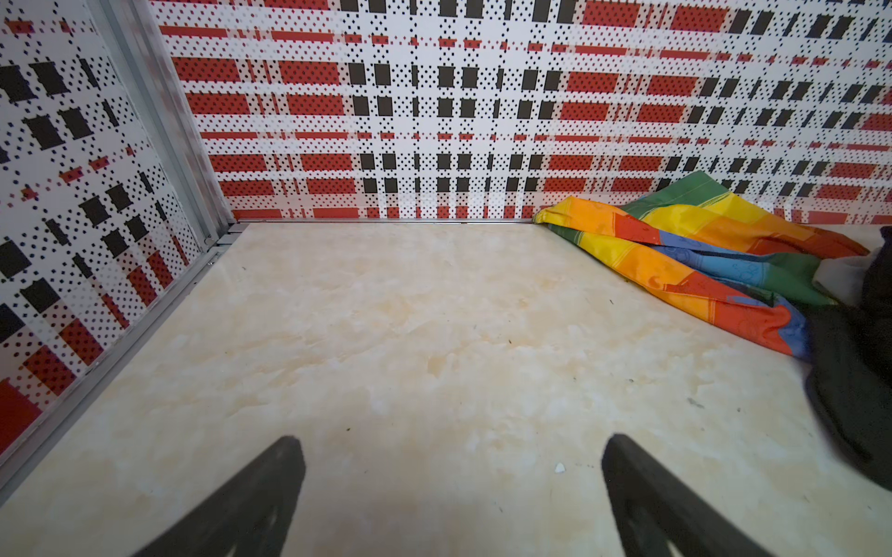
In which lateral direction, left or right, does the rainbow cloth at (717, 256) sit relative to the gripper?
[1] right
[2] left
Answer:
[1] right
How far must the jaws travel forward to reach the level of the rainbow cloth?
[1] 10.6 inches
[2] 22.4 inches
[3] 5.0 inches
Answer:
[1] 10.6 inches
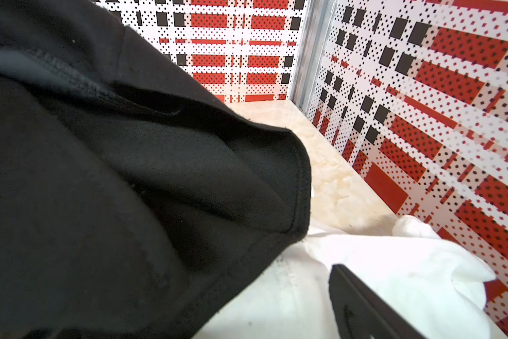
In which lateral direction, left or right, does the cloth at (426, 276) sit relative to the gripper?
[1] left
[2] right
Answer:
[2] right
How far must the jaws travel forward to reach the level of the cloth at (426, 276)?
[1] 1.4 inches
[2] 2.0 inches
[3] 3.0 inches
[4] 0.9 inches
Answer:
[1] 1.4 inches
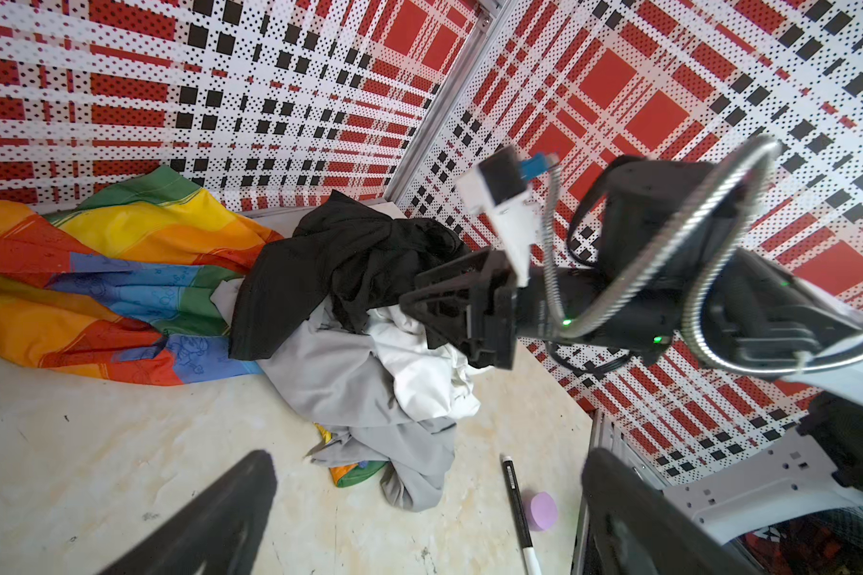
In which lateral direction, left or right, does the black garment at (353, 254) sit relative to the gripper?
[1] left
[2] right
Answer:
[1] left
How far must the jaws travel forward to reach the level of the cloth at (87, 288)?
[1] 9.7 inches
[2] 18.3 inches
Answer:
[1] 9.7 inches
